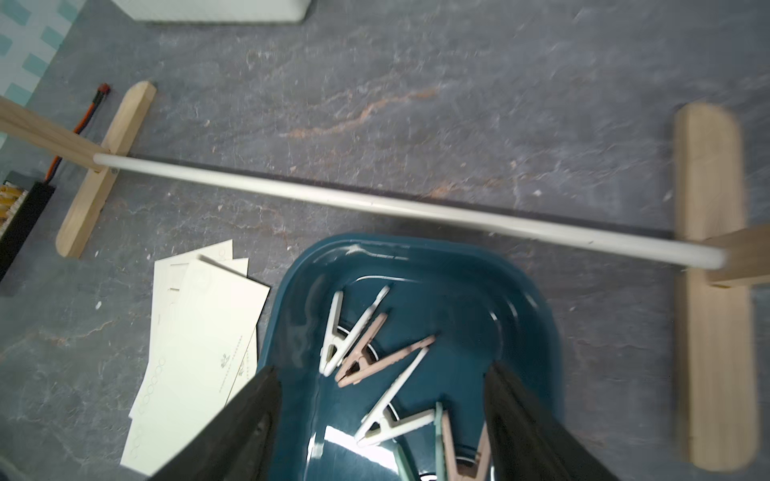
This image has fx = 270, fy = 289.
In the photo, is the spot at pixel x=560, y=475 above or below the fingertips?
below
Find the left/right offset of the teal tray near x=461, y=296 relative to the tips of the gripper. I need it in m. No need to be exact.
right by 0.06
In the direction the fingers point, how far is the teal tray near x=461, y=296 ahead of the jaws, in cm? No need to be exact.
11
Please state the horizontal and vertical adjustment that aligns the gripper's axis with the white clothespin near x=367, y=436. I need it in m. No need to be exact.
left by 0.01; down by 0.13
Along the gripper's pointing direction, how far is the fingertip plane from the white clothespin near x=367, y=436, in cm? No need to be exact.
5
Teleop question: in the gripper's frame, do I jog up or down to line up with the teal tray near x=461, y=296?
down
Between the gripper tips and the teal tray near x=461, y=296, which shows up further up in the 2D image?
the teal tray near x=461, y=296
